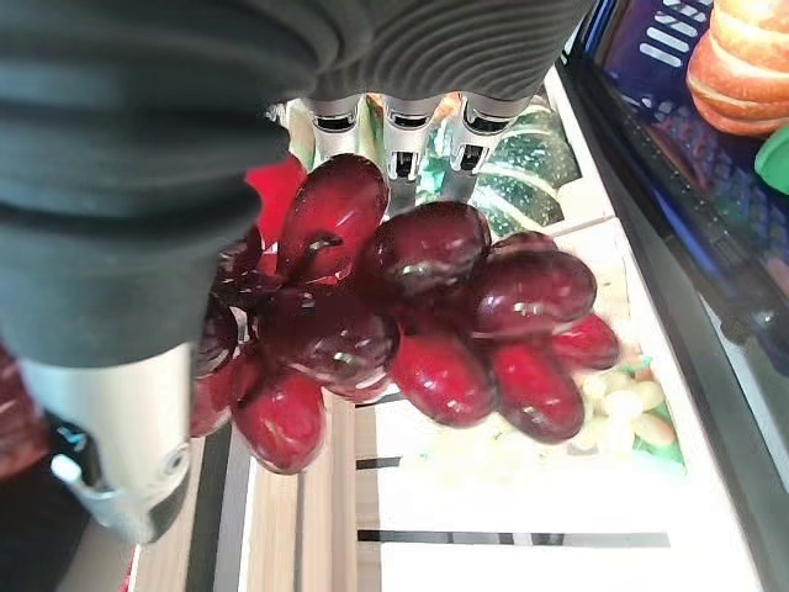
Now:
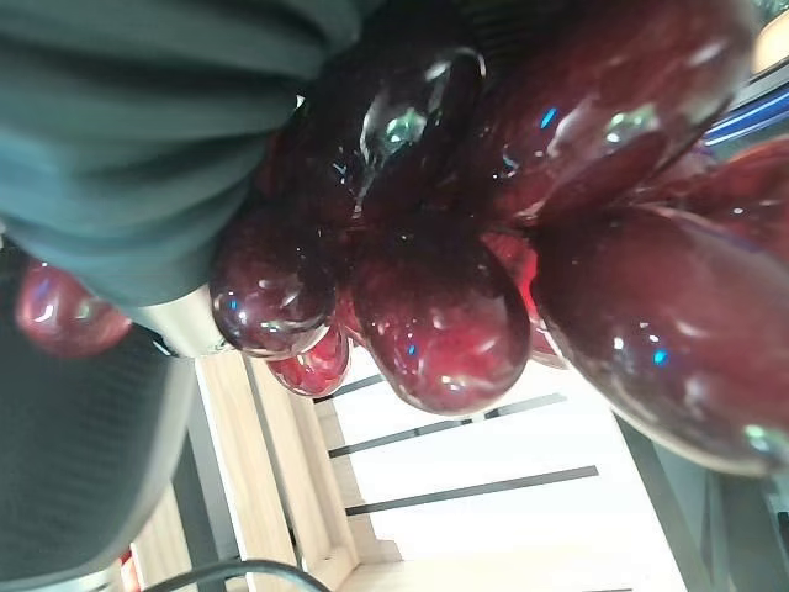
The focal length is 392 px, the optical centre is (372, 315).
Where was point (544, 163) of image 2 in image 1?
moved
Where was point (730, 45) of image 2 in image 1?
moved
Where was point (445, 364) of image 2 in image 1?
moved
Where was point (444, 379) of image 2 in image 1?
moved
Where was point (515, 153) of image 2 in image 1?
moved
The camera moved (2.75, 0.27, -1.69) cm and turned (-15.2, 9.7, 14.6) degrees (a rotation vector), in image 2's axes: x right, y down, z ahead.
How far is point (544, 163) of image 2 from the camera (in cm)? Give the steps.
In image 1: it moved, so can't triangulate
Depth ≈ 6.0 cm
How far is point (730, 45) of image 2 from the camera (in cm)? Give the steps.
In image 1: it moved, so can't triangulate
Depth ≈ 4.7 cm
